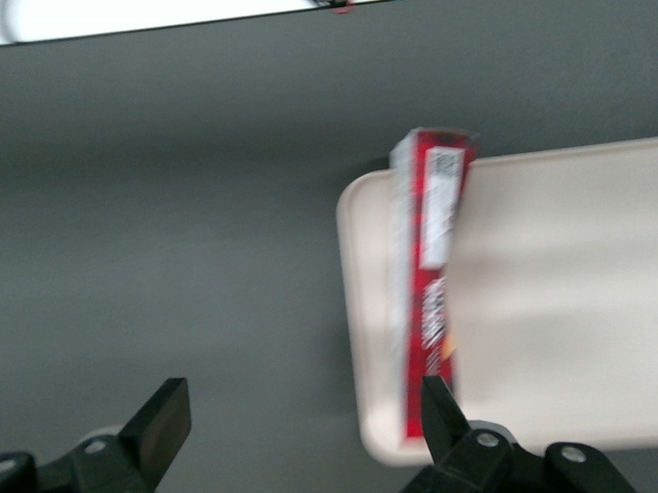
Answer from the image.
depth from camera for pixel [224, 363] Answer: roughly 38.3 cm
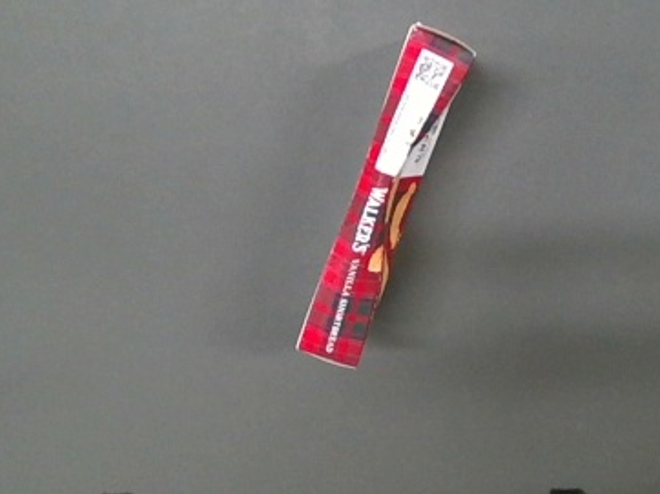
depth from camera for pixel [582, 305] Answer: roughly 51.9 cm
